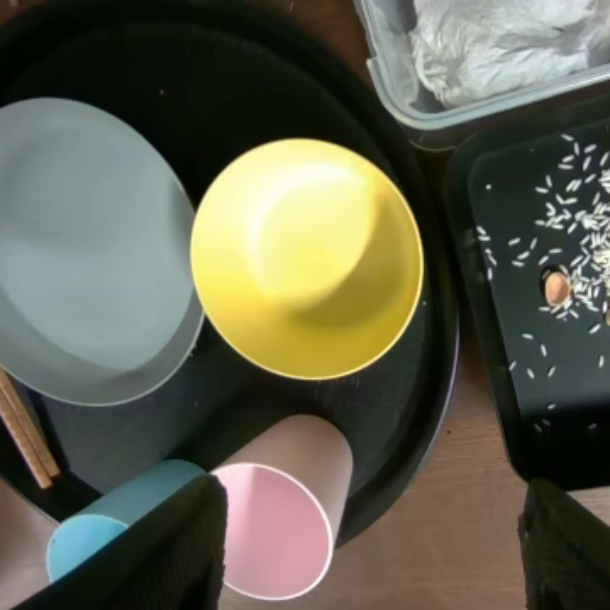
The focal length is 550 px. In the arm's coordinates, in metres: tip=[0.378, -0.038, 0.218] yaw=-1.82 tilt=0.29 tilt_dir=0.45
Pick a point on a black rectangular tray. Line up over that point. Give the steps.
Black rectangular tray: at (590, 439)
Spot straight below the gripper: (445, 287)
Gap right in the image ≈ 0.084 m
Gap up in the image ≈ -0.085 m
Image right, in the arm's axes = (cos(yaw), sin(yaw)) = (cos(-1.82), sin(-1.82)) = (-0.247, -0.969)
Image up, in the arm's axes = (-sin(yaw), cos(yaw)) = (0.969, -0.247)
Move = gap right · image right + gap up · image up = 0.084 · (-0.247, -0.969) + (-0.085) · (0.969, -0.247) = (-0.103, -0.060) m
Goal = tip + move = (0.378, -0.038) + (-0.103, -0.060) = (0.275, -0.098) m
Length of the move = √((-0.103)² + (-0.060)²) = 0.119 m
Lined up before moving (within 0.02 m)? 0.119 ≥ 0.02, so no
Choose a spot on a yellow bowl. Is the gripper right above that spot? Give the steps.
Yellow bowl: at (304, 239)
Spot straight below the gripper: (445, 287)
Gap right in the image ≈ -0.081 m
Gap up in the image ≈ 0.024 m
Image right, in the arm's axes = (cos(yaw), sin(yaw)) = (cos(-1.82), sin(-1.82)) = (-0.247, -0.969)
Image up, in the arm's axes = (-sin(yaw), cos(yaw)) = (0.969, -0.247)
Move = gap right · image right + gap up · image up = -0.081 · (-0.247, -0.969) + 0.024 · (0.969, -0.247) = (0.043, 0.073) m
Goal = tip + move = (0.378, -0.038) + (0.043, 0.073) = (0.421, 0.035) m
Length of the move = √(0.043² + 0.073²) = 0.085 m
Lined up (within 0.02 m)? 0.085 ≥ 0.02, so no
